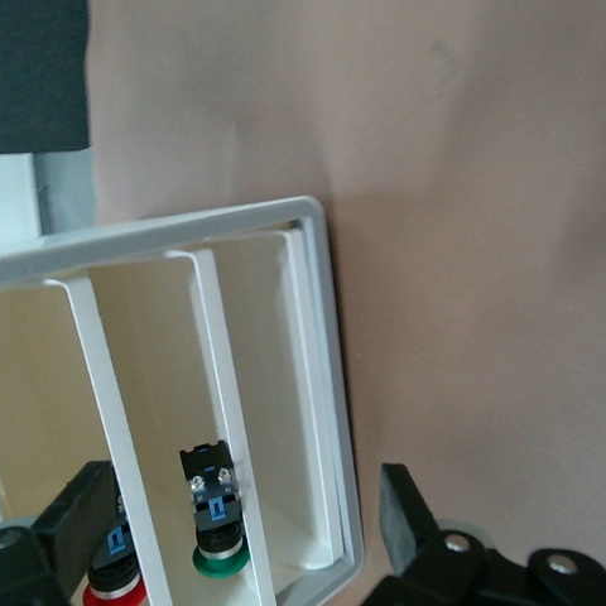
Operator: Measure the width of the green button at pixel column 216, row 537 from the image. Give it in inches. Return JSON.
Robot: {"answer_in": 1.1}
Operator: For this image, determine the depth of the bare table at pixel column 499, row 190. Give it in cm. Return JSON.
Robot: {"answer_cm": 22.3}
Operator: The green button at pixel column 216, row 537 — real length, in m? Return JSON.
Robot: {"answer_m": 0.083}
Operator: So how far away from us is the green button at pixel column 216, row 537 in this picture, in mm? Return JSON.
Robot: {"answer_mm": 301}
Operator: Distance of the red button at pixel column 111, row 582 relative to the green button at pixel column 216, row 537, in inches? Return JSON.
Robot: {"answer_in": 2.5}
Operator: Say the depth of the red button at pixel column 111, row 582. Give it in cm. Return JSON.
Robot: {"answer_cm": 27.8}
